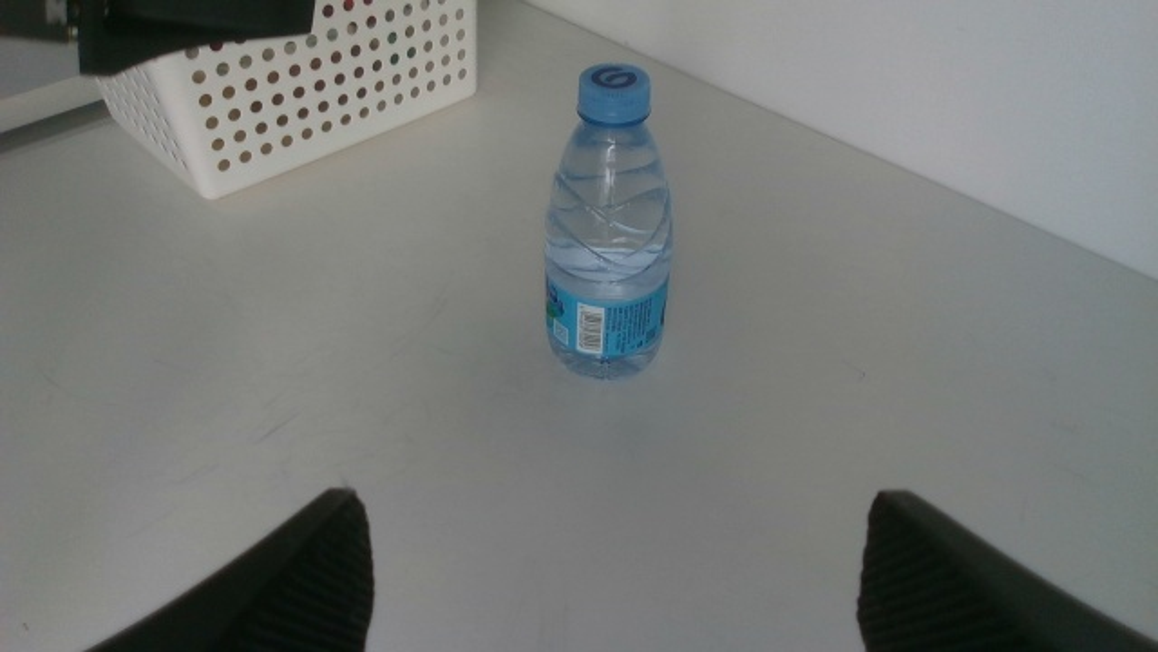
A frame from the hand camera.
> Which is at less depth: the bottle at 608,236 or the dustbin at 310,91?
the bottle
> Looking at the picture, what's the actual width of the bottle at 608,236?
61 mm
